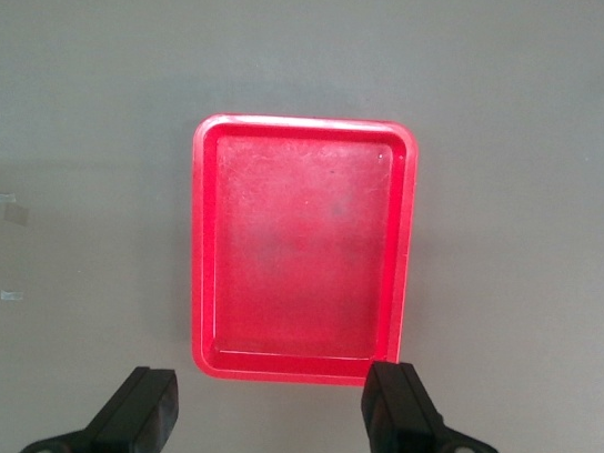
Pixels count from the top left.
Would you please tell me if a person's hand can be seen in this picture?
No, none is visible.
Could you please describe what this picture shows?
An empty red rectangular tray lies on a plain grey surface, with two black gripper fingers reaching in from the bottom edge.
What's the distance between the red tray seen at (304, 253) and the surface at (536, 428) (centimeters)?
40.5
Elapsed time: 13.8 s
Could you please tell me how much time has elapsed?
13.8 s
From the camera, how far is the red tray seen at (304, 253) (centimeters)?
55.1
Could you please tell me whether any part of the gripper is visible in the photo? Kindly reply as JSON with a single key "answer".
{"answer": "yes"}
How far is the surface at (214, 73) from me, looking through this camera (centimeters)?
52.3
